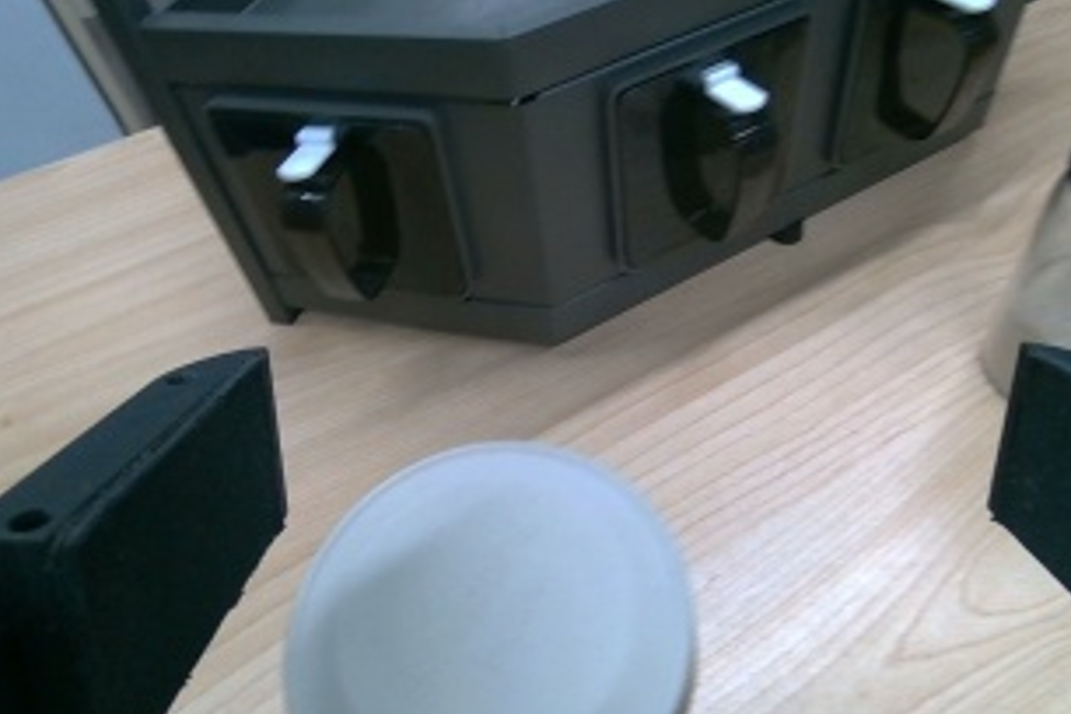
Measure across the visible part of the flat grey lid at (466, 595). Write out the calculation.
Real size ≈ 5.5 cm
Edge pixels: (299, 595), (691, 595)
Size in pixels = 691 - 299 = 392 px
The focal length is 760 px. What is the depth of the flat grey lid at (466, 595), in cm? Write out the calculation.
Distance = focal length * real size / size in pixels = 760 * 5.5 / 392 = 10.7 cm
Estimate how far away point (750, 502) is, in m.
0.250
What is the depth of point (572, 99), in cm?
23.0
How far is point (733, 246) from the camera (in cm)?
31.8
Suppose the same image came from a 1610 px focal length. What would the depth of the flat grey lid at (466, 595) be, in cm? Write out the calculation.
Distance = focal length * real size / size in pixels = 1610 * 5.5 / 392 = 22.6 cm
